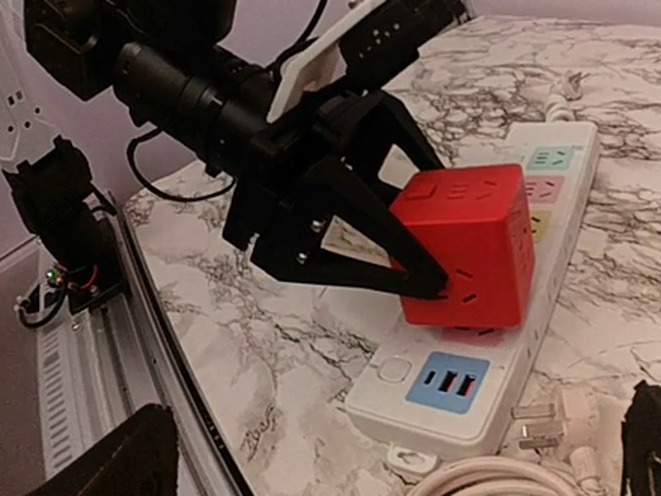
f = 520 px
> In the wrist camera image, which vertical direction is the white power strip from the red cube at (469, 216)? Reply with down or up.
down
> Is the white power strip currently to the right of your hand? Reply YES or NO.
YES.
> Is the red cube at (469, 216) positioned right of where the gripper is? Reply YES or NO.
YES.
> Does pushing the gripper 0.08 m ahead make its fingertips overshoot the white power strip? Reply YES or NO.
NO.
